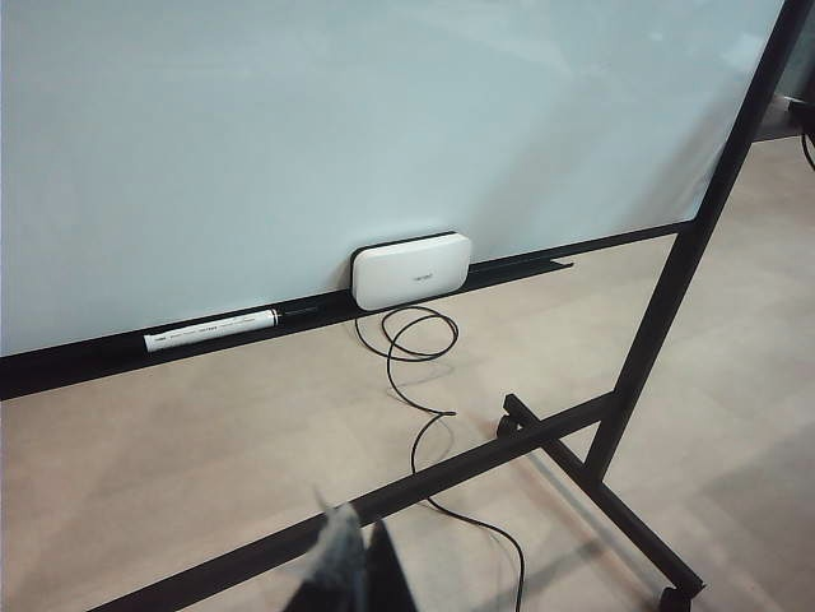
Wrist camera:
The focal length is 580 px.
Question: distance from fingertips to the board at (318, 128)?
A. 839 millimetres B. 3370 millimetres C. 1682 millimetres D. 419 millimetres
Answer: D

